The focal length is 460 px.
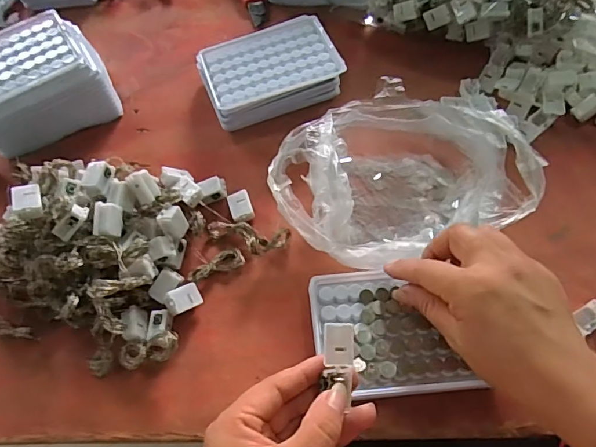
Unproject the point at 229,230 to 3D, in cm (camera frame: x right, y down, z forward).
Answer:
(-6.0, 0.6, 40.4)

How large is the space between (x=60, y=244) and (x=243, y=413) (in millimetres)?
201

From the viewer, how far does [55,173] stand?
0.37 metres

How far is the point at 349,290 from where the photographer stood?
1.213 ft

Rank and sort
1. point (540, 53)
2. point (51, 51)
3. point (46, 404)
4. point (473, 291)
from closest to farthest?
point (473, 291) → point (46, 404) → point (51, 51) → point (540, 53)

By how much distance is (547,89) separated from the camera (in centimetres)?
46.6

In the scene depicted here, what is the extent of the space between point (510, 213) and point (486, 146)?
0.07 meters

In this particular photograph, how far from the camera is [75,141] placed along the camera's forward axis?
1.560ft

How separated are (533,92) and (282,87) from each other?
256 mm

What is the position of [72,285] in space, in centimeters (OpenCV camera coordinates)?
(-17.6, 4.9, 35.8)

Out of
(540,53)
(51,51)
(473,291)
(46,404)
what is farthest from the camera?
(540,53)

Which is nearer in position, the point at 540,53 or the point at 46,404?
the point at 46,404

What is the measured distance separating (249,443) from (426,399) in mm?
149

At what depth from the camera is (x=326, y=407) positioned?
27.1cm

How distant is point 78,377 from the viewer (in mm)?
358

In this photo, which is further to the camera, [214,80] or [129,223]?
[214,80]

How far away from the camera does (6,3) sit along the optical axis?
591 millimetres

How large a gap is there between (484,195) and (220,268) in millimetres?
231

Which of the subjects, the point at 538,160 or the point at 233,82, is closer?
the point at 538,160

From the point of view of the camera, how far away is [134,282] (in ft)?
1.12

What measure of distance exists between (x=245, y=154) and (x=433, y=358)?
10.12 inches

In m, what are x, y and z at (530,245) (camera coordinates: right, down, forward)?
(0.205, 0.019, 0.410)

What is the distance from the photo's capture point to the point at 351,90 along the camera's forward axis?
1.629 ft
